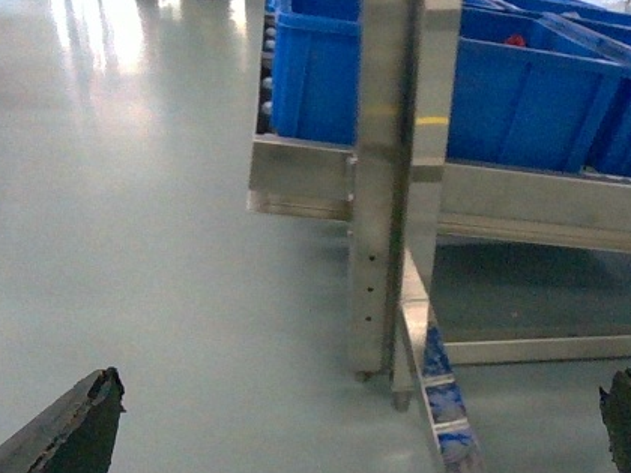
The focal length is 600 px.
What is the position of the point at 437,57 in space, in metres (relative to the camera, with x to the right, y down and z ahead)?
(0.125, -0.184, 0.626)

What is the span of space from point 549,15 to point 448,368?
2.383 ft

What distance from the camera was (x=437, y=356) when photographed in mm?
683

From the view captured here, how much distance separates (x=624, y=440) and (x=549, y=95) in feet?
2.634

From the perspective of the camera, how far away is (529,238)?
0.875 meters

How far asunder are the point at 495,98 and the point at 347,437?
19.87 inches

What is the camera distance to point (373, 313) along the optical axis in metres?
0.843

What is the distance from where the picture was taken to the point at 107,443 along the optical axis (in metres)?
0.096

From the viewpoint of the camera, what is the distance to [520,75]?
80.1cm

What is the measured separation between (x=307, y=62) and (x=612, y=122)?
0.448 meters

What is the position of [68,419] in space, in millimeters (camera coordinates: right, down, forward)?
(-35, 26, 84)

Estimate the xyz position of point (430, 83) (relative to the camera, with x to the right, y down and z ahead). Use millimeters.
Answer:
(120, -161, 639)

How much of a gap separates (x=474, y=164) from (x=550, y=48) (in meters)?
0.348

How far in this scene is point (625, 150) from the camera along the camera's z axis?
0.882 metres

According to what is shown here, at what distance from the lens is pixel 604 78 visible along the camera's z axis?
0.813m

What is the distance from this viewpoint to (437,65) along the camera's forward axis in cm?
63.0

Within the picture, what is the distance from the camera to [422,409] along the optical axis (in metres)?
0.636

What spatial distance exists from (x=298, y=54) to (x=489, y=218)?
345 mm
